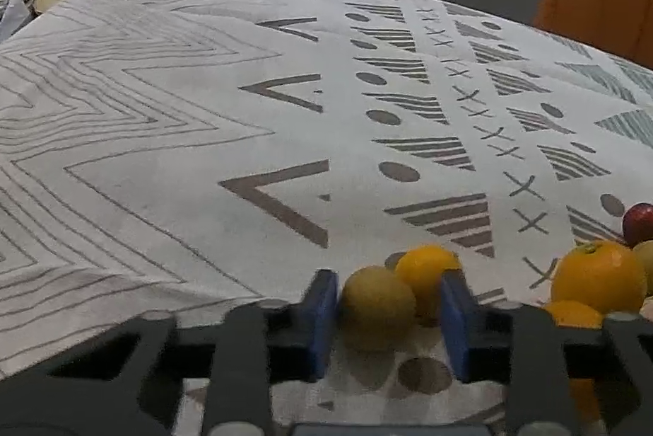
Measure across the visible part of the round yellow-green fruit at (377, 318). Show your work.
Physical size ≈ 2.8 cm
Opposite edges: (377, 266), (377, 351)
Size in pixels = 351 - 266 = 85 px
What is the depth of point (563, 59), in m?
0.439
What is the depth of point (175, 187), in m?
0.188
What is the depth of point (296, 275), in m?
0.177
